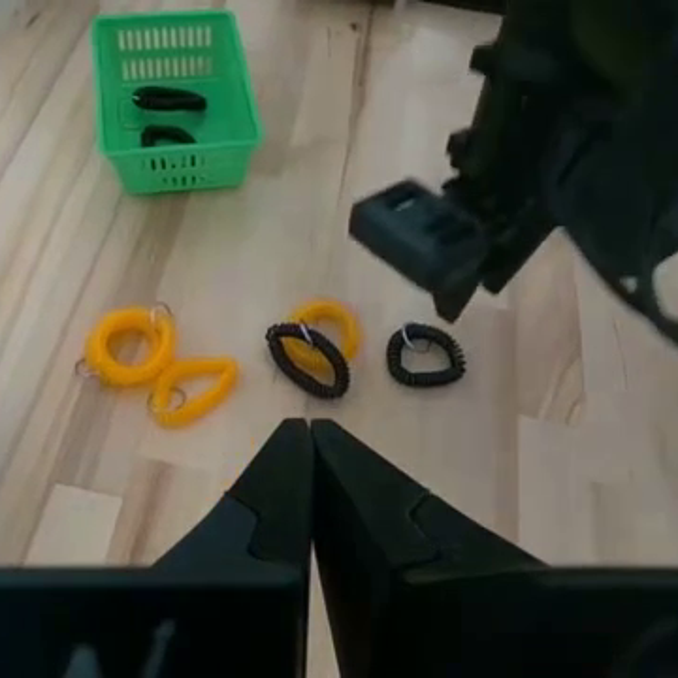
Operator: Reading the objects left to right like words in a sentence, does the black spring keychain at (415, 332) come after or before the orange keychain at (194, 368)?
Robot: After
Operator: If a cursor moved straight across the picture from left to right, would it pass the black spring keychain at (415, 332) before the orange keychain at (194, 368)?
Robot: No
